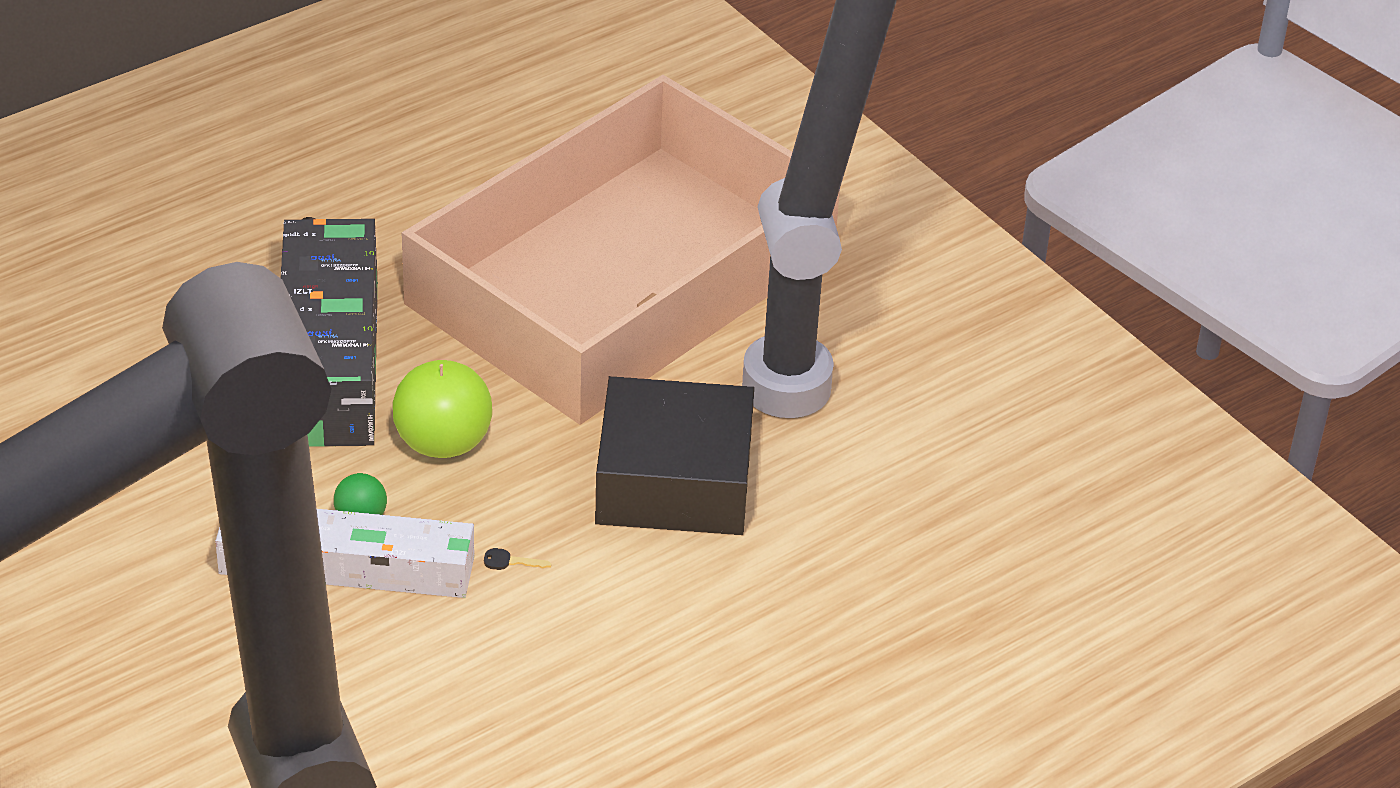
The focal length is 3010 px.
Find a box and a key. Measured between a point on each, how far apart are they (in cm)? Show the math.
Box: pixel (674, 455), depth ≈ 223.8 cm
Key: pixel (505, 560), depth ≈ 222.5 cm
Gap in the image plane ≈ 14.7 cm
Depth gap = 223.8 - 222.5 = 1.3 cm
Straight-line distance = √(gap in the image plane² + depth gap²) = √(14.7² + 1.3²) = 14.8 cm
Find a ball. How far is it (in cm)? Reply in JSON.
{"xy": [360, 495], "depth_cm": 222.2}
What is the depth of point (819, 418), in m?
2.355
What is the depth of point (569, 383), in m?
2.321
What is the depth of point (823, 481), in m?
2.304
